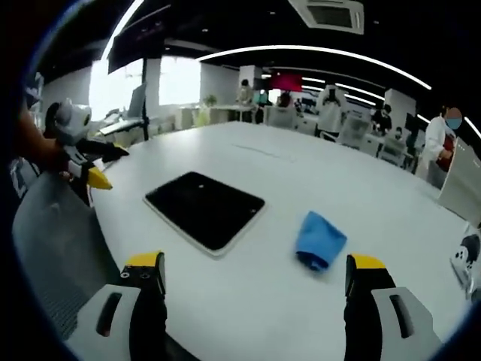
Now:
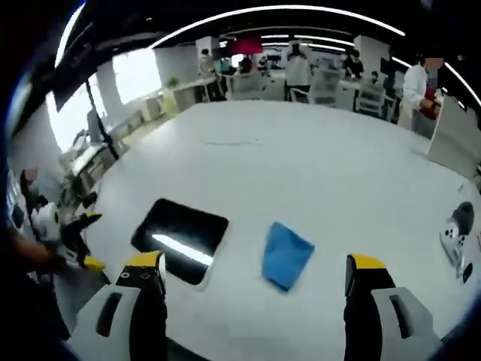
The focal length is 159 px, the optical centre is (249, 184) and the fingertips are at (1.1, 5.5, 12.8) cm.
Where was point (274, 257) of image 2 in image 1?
[311, 238]
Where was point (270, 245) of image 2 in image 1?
[306, 227]
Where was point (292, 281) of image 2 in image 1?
[328, 262]
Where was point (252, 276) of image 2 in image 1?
[283, 253]
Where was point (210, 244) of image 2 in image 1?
[241, 217]
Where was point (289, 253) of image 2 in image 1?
[324, 238]
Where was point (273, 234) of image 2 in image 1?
[309, 219]
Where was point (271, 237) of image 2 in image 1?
[308, 221]
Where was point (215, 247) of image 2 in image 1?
[247, 220]
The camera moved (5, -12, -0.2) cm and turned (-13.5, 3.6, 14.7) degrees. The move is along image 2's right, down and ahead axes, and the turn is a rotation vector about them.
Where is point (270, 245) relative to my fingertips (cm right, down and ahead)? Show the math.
Same point in image 1: (306, 227)
Lens distortion: small
Without the rotation = (306, 227) rotated by (13.5, -3.6, -14.7) degrees = (298, 175)
Shift in y = 175 - 245 = -70 px
Pixels from centre = 175 - 184 = -9 px
Depth = (focal length × move down - pixels from centre × move ahead) / shift = (159 × (-12) - (-9) × (-0.2)) / (-70) = (-1908 - 1.8) / (-70) = -1909.8 / (-70) = 27.3 cm
Right of the camera ≈ 3.8 cm
Down from the camera ≈ 11.2 cm
Offset = (right, down, depth) - fingertips = (3.8, 11.2, 27.3) - (1.1, 5.5, 12.8) = (2.7, 5.7, 14.5) cm
Would closing now pinch that exact spot? no
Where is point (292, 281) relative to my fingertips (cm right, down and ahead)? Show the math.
Same point in image 1: (328, 262)
Lens distortion: too large to triangulate
Depth by eye ≈ 20.0 cm
Right of the camera ≈ 6.5 cm
Down from the camera ≈ 14.7 cm
Offset = (right, down, depth) - fingertips = (6.5, 14.7, 20.0) - (1.1, 5.5, 12.8) = (5.4, 9.2, 7.2) cm
Would closing now pinch that exact spot? no
